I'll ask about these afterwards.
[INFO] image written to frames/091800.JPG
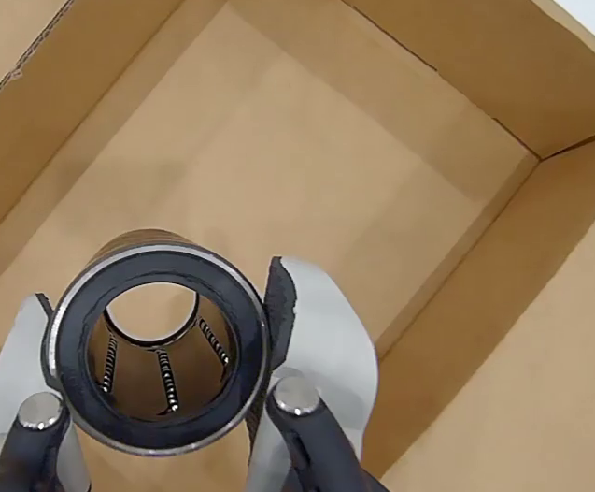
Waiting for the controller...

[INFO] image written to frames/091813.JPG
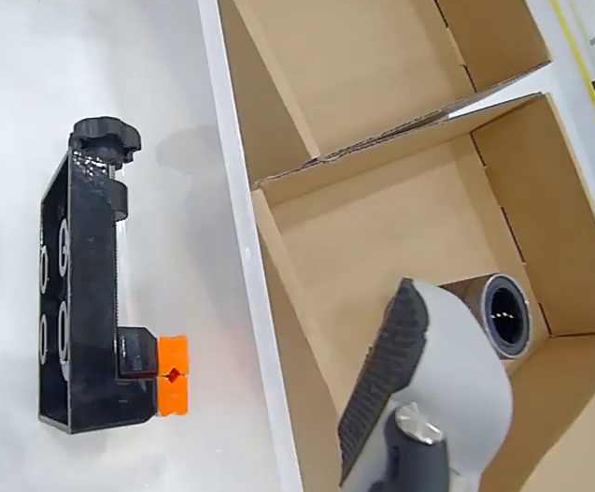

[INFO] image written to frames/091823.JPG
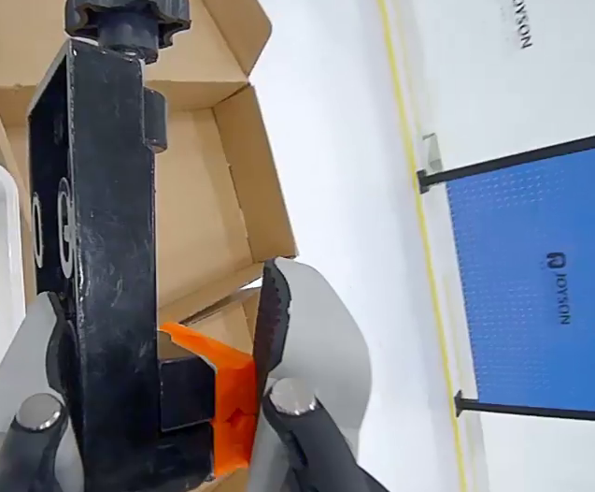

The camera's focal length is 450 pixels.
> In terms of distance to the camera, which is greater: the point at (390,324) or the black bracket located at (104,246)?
The point at (390,324).
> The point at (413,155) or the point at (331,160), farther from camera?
The point at (413,155).
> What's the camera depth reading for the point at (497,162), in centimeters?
Around 274.0 cm.
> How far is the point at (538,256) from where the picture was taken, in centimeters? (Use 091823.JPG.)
Around 270.9 cm.
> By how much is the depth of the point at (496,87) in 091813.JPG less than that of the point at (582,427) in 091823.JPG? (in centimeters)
230.6 cm.
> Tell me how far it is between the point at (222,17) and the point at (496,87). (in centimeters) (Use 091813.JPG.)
Around 31.2 cm.
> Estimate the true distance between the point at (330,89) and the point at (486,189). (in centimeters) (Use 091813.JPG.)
Around 18.1 cm.
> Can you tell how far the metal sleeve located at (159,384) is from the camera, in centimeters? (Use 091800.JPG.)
Around 11.2 cm.
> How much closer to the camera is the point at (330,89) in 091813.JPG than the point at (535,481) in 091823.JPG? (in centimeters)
260.5 cm.
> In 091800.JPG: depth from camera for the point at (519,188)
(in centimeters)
Around 26.6 cm.
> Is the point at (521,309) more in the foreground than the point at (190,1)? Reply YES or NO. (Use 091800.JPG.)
YES.
